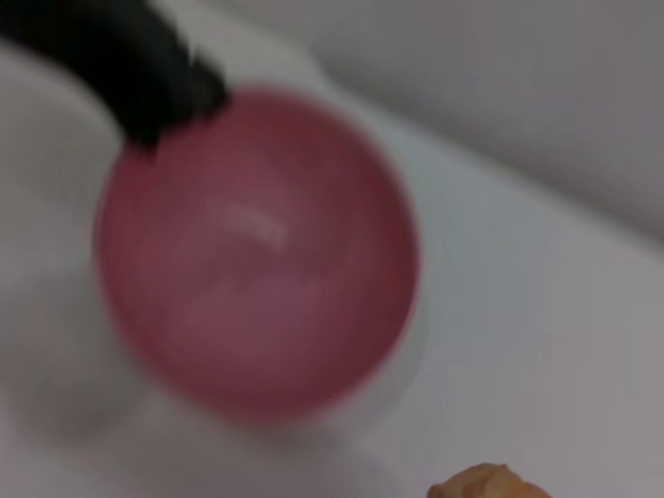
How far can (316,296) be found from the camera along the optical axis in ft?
1.154

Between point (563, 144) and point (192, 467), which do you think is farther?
point (563, 144)

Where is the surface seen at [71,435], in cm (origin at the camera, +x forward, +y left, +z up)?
(31.3, 13.2, -9.1)

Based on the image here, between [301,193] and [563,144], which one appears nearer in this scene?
[301,193]

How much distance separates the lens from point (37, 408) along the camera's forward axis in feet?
1.040

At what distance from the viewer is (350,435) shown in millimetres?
344

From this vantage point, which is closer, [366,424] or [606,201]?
[366,424]

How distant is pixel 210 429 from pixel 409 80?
291mm

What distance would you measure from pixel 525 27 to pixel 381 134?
0.133 m

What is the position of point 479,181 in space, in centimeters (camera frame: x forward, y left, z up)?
(47.7, -10.7, 5.3)

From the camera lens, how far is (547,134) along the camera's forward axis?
0.443 metres

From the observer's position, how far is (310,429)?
13.32 inches

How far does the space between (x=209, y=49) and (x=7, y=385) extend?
312 millimetres

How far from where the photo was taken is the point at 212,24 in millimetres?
539

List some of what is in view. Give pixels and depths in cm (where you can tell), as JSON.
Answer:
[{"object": "bowl", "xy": [254, 248], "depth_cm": 35.5}, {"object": "bread", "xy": [487, 485]}]

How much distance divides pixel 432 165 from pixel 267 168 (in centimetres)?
17.0

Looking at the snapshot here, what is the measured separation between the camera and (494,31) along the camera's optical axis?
0.417 meters

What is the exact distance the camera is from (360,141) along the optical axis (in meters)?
0.346
